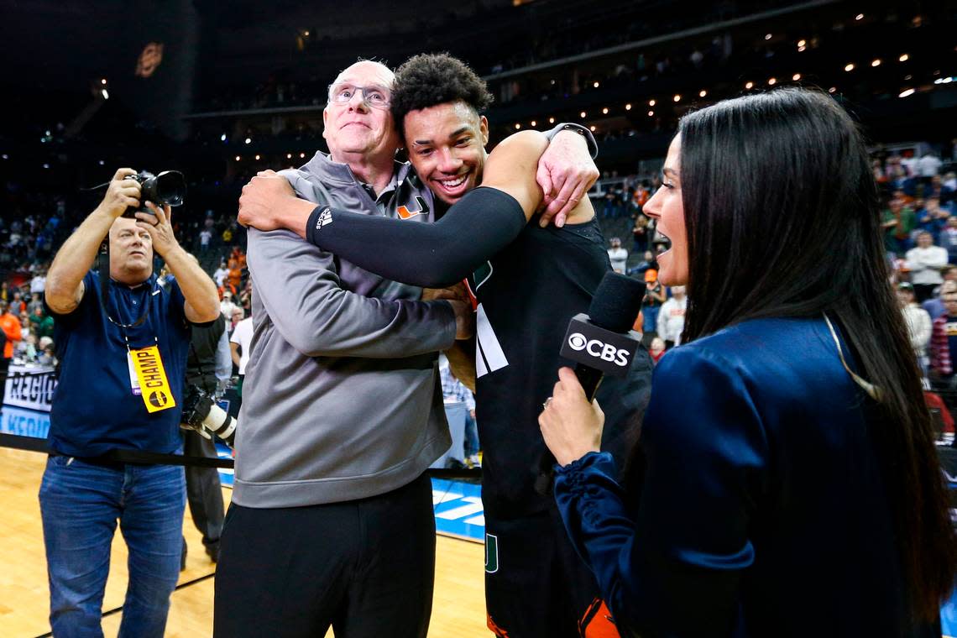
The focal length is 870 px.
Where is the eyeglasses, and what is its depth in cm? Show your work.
Position in the image: (367, 93)
Endpoints: (329, 91), (389, 96)
Span in pixels = √((389 - 329)² + (96 - 91)²) = 60 px
True span ≈ 11.7 cm
Depth = focal length · true span / span in pixels = 870 · 11.7 / 60 = 169.7 cm
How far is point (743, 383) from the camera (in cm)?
101.2
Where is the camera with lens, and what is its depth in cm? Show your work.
Position in the image: (206, 415)
Endpoints: (185, 396), (233, 440)
Span in pixels = √((233 - 185)² + (440 - 396)²) = 65 px
True span ≈ 20.2 cm
Depth = focal length · true span / span in pixels = 870 · 20.2 / 65 = 270.4 cm
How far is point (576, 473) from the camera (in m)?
1.21
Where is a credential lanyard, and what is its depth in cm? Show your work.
Position in the image: (142, 358)
Endpoints: (101, 269), (163, 410)
Span in pixels = √((163 - 101)² + (410 - 269)²) = 154 px
True span ≈ 40.1 cm
Depth = focal length · true span / span in pixels = 870 · 40.1 / 154 = 226.5 cm
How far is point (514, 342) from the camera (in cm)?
157.2
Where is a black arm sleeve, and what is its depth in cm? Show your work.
Position in the image: (422, 241)
Endpoints: (309, 241), (520, 232)
Span in pixels = √((520 - 309)² + (241 - 232)²) = 211 px
True span ≈ 34.6 cm
Depth = focal length · true span / span in pixels = 870 · 34.6 / 211 = 142.7 cm
